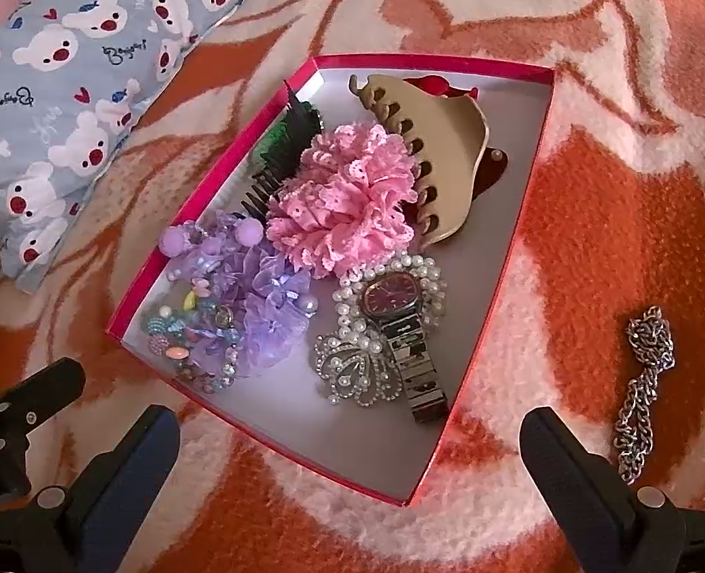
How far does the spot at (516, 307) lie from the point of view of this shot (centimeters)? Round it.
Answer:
20
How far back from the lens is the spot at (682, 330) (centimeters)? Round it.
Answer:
17
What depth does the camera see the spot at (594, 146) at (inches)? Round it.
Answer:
9
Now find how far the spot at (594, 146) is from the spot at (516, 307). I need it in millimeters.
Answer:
138
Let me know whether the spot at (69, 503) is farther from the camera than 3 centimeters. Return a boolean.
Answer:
True
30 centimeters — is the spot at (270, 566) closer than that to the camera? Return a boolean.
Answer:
True
